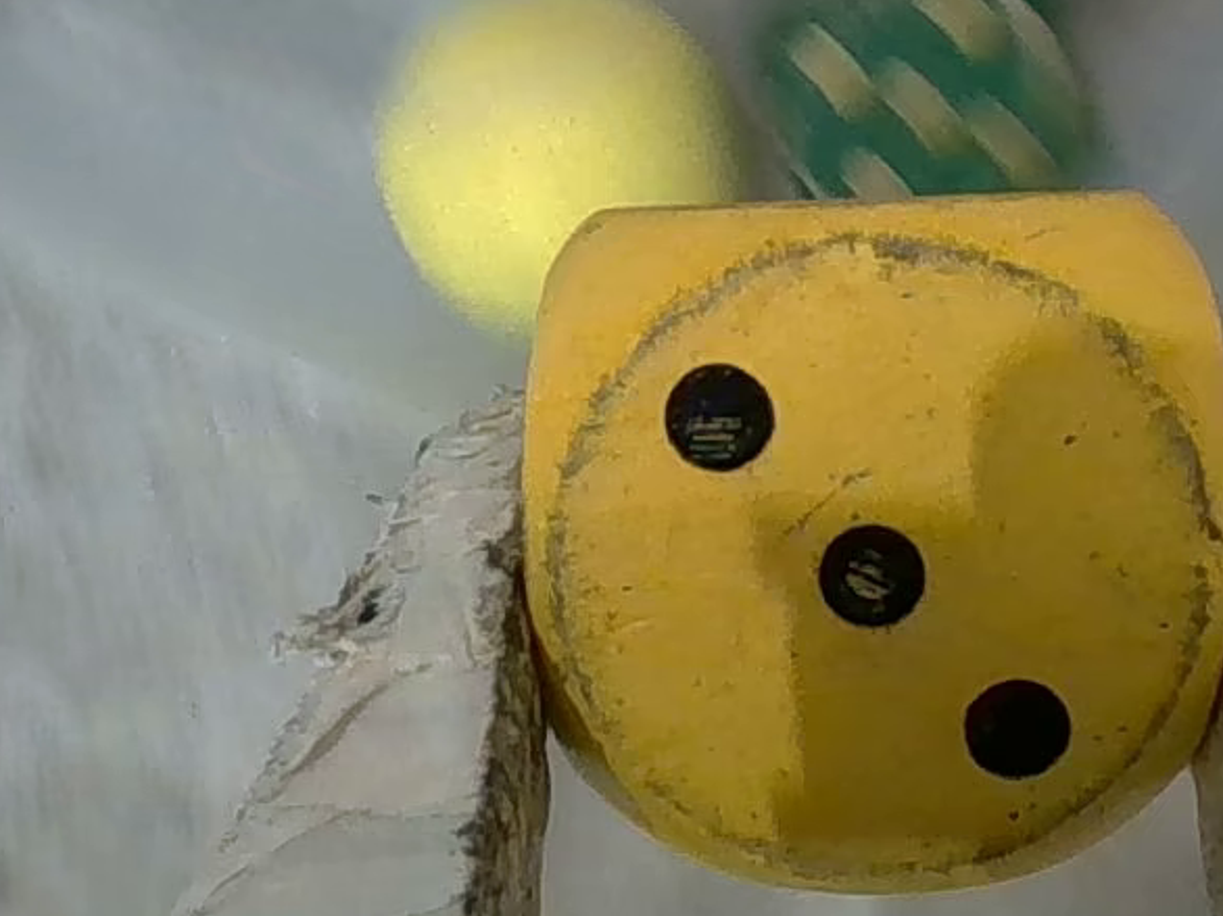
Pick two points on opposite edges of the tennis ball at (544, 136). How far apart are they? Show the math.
Physical span ≈ 6.0 cm
Endpoints: (397, 230), (693, 42)
Span in pixels = √((693 - 397)² + (230 - 42)²) = 351 px
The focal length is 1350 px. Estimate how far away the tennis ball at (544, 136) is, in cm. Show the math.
Depth = focal length · physical span / span in pixels = 1350 · 6.0 / 351 = 23.1 cm
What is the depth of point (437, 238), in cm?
22.8
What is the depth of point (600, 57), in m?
0.221
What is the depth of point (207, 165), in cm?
29.4
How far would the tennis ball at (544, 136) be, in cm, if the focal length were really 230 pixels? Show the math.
Depth = focal length · physical span / span in pixels = 230 · 6.0 / 351 = 3.9 cm
